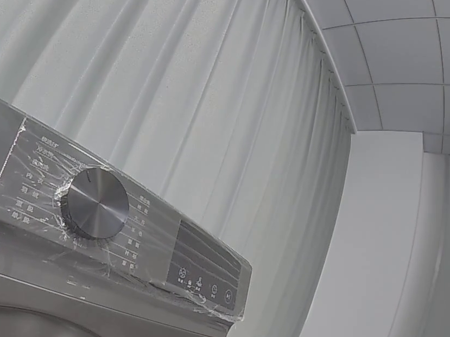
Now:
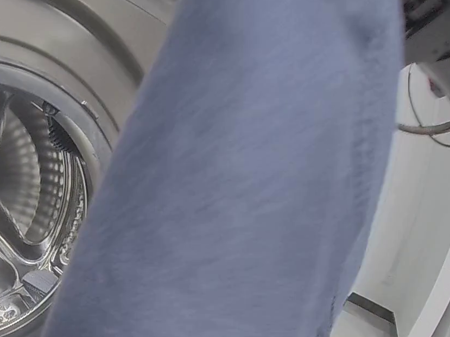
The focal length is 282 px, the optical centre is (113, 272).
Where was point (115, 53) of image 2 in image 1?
out of view
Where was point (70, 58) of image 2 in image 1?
out of view
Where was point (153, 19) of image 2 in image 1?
[154, 322]
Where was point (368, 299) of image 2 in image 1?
out of view
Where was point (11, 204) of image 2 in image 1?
out of view
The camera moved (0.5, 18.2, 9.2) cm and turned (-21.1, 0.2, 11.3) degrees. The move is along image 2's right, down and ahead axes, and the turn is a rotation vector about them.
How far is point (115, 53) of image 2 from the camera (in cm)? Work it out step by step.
Same point in image 1: out of view, so can't triangulate
Depth by eye: about 22.4 cm
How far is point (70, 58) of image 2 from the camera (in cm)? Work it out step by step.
Same point in image 1: out of view, so can't triangulate
Depth by eye: about 20.8 cm
